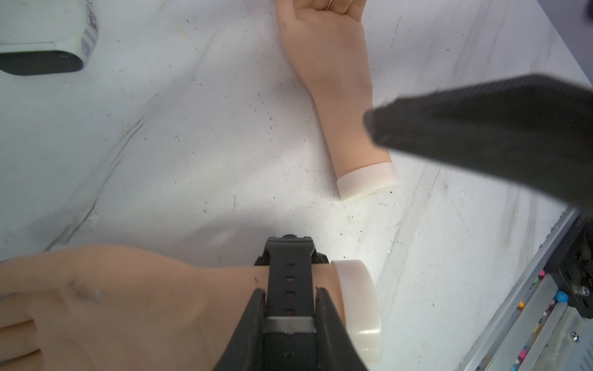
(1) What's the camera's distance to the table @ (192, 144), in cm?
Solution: 17.1 centimeters
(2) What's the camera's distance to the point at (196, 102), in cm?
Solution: 17.8 centimeters
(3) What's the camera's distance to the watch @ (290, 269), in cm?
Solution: 9.9 centimeters
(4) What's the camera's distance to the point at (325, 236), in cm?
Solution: 18.5 centimeters
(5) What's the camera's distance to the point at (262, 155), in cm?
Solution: 18.4 centimeters
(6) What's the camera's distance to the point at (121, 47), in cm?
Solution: 17.1 centimeters
